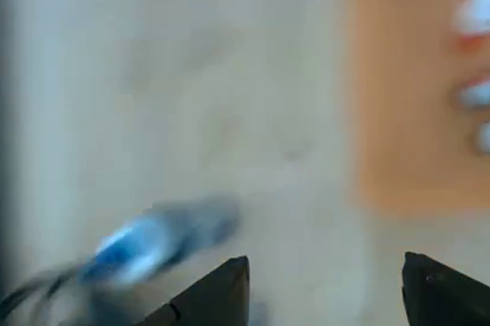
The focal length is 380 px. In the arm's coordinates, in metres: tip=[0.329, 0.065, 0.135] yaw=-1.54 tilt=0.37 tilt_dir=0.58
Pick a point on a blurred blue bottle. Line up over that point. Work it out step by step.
Blurred blue bottle: at (143, 243)
Where the gripper would land: (348, 219)
Offset right in the picture ≈ -0.100 m
Offset up in the picture ≈ -0.008 m
Picture right, in the arm's axes = (cos(yaw), sin(yaw)) = (cos(-1.54), sin(-1.54)) = (0.031, -1.000)
Picture up, in the arm's axes = (-sin(yaw), cos(yaw)) = (1.000, 0.031)
Move = offset right × picture right + offset up × picture up = -0.100 × (0.031, -1.000) + (-0.008) × (1.000, 0.031) = (-0.011, 0.100) m
Target = tip + move = (0.329, 0.065) + (-0.011, 0.100) = (0.318, 0.165) m
Distance to move = √((-0.011)² + 0.100²) = 0.101 m
Already lined up (within 0.02 m)? 0.101 ≥ 0.02, so no
